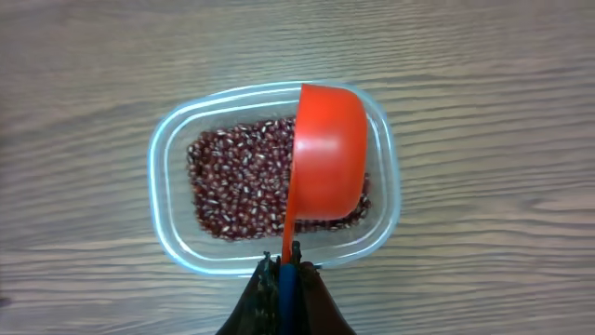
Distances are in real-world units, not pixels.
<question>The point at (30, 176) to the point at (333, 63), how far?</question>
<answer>11.3 in</answer>
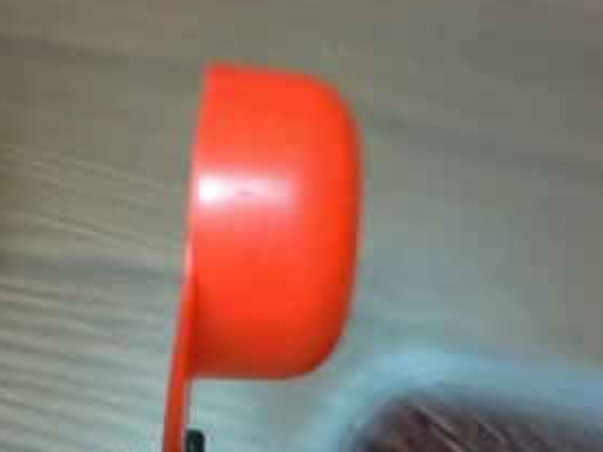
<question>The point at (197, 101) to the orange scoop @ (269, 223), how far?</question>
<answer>9.4 in</answer>
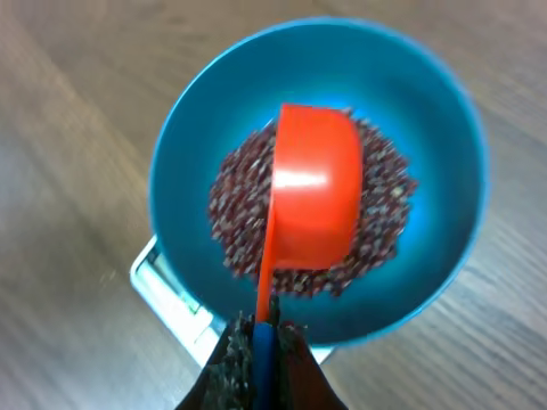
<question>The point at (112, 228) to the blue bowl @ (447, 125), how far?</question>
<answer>10.8 in</answer>
